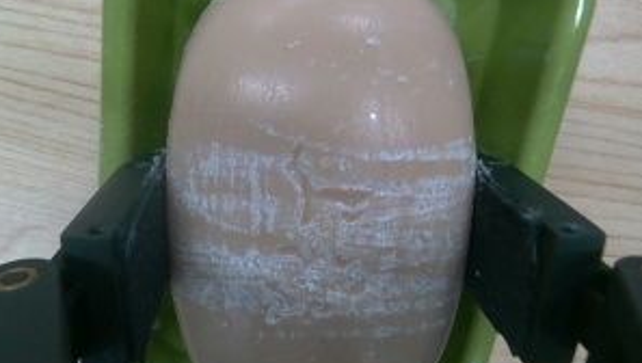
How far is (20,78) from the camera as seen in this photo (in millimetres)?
116

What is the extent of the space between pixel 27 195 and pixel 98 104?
3.4cm

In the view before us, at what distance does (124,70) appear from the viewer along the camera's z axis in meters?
0.088

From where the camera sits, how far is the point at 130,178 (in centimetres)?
7.8

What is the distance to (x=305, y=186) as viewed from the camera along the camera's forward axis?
0.071 metres

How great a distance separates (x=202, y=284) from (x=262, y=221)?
0.051 ft

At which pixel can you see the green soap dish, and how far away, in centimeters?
(573, 9), 9.5 centimeters

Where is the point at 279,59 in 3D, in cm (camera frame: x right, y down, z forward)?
(-0.6, -1.8, 6.8)

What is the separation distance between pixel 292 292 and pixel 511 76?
0.074 m

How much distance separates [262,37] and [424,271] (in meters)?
0.045

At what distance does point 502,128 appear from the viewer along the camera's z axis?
114 millimetres

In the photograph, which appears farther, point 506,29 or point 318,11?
point 506,29

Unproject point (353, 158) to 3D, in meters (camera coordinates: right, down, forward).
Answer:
(0.005, -0.003, 0.070)

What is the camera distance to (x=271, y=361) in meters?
0.078

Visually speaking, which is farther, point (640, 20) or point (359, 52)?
point (640, 20)

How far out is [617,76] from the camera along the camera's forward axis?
0.133 m

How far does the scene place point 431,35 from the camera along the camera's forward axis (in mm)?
75
